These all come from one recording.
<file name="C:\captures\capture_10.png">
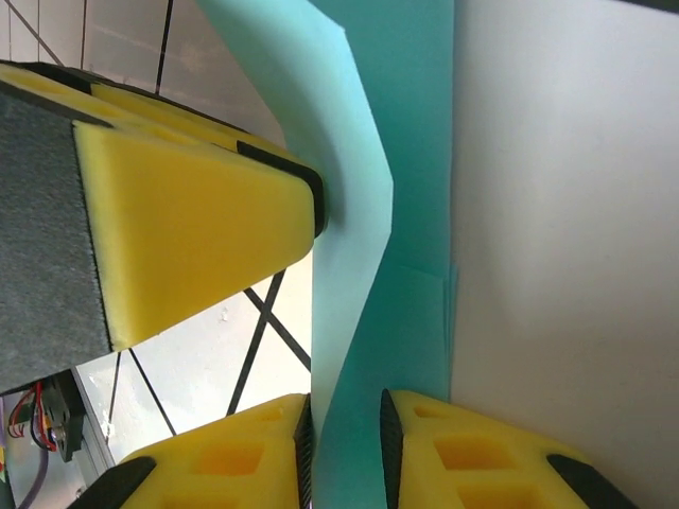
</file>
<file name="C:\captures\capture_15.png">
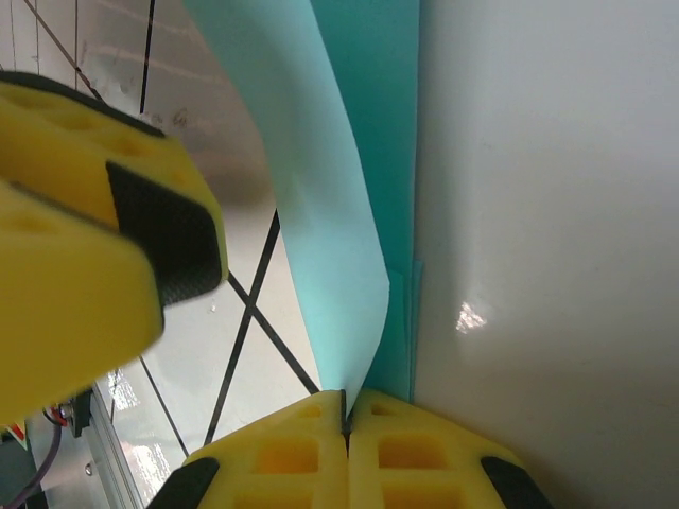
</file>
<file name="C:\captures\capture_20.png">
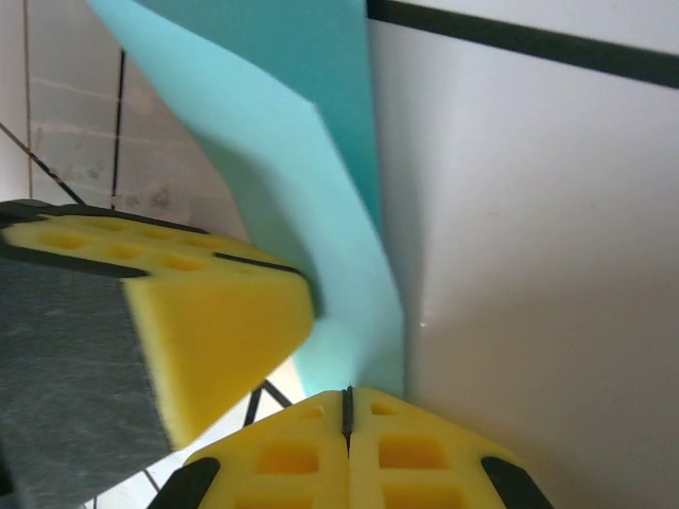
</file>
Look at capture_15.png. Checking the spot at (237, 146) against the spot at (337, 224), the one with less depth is the spot at (337, 224).
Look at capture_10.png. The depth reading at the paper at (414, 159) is 8.2 centimetres.
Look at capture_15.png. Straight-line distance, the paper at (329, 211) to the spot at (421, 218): 2.1 centimetres.
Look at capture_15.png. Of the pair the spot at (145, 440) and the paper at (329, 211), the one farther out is the spot at (145, 440).
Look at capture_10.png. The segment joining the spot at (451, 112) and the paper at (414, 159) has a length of 1.1 centimetres.
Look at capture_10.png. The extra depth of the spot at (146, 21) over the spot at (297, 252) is 8.7 centimetres.
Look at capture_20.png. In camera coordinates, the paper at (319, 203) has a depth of 9.1 centimetres.
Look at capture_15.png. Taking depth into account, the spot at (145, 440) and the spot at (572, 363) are 23.5 centimetres apart.
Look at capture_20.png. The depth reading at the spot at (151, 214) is 15.1 centimetres.
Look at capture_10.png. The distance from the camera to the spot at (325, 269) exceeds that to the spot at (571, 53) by 3.6 centimetres.
